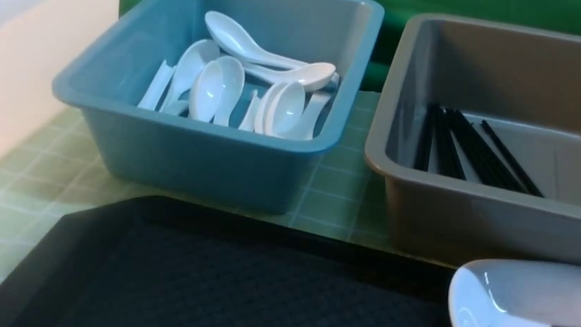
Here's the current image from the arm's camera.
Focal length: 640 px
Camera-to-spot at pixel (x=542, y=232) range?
44.3 centimeters

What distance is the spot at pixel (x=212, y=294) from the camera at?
45.0 centimeters

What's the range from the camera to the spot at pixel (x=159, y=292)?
44.7 centimeters

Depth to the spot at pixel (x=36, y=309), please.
40.0 centimeters

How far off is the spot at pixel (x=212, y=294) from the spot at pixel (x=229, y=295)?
1.3 centimeters

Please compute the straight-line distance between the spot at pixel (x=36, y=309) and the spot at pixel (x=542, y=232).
34.1 centimeters

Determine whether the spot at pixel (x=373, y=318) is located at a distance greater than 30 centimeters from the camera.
yes

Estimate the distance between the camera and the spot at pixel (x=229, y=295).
45.0 centimeters

